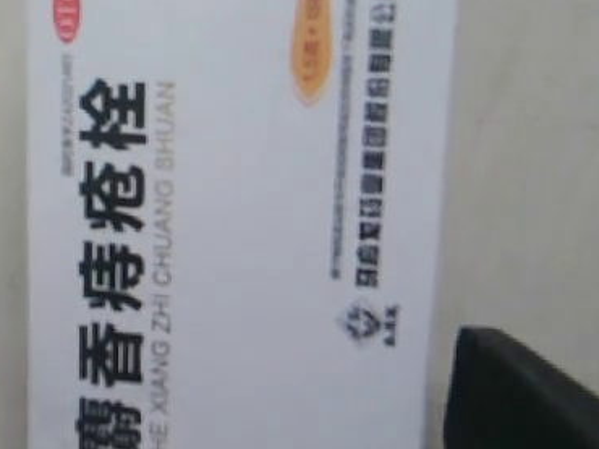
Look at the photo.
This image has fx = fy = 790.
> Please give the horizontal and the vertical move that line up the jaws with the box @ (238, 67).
Right 0.5 cm, up 4.7 cm.
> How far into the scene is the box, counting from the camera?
10.7 cm.
